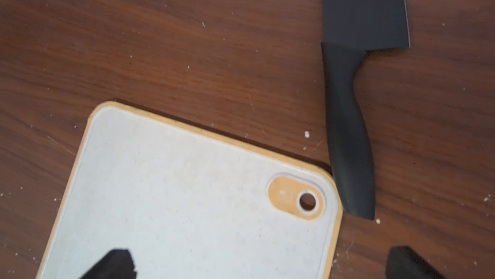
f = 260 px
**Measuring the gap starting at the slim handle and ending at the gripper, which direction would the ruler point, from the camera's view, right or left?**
left

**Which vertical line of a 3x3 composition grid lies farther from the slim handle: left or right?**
left

